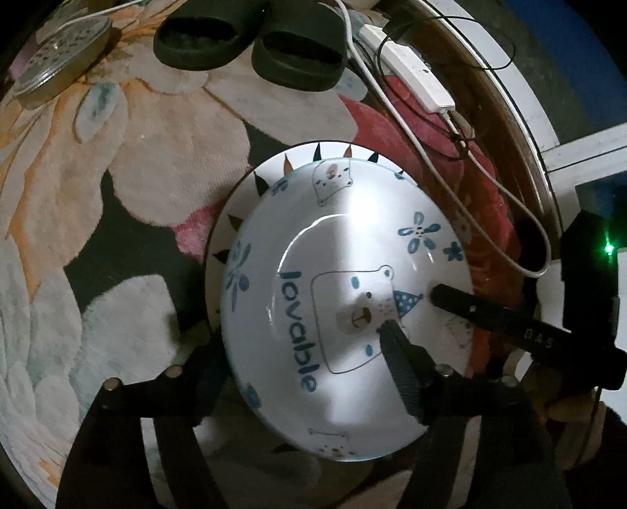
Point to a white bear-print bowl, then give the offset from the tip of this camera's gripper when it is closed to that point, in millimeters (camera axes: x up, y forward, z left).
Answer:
[345,242], offset (47, 26, -21)

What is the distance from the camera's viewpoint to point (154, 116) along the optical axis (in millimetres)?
132

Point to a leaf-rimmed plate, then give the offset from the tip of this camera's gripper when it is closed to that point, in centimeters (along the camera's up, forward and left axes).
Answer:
[270,172], offset (8.7, 0.5, 2.5)

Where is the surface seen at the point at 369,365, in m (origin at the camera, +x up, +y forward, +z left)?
(-0.069, 0.147, -0.037)

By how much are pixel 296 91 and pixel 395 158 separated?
0.119 metres

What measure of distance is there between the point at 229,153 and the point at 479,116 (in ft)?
1.578

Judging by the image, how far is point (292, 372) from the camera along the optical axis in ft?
0.410

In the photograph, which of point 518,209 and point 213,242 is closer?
point 213,242

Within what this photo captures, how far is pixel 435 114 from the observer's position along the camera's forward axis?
0.924ft

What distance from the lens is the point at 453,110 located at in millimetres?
328

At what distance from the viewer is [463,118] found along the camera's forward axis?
344 millimetres

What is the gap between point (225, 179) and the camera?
0.498 feet

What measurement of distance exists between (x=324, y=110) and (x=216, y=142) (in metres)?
0.107

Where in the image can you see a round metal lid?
[59, 58]

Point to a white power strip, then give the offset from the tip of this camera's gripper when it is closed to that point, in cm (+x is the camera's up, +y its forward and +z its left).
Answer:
(415, 79), offset (28.8, 11.3, -14.3)

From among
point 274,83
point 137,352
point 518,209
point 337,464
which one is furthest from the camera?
point 518,209

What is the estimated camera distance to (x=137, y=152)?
12.6cm

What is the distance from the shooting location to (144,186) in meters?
0.128

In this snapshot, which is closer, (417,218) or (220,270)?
(220,270)

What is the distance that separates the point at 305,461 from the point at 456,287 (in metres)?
0.187

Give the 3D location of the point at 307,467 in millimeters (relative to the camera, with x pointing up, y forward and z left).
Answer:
(-168, 144, 5)
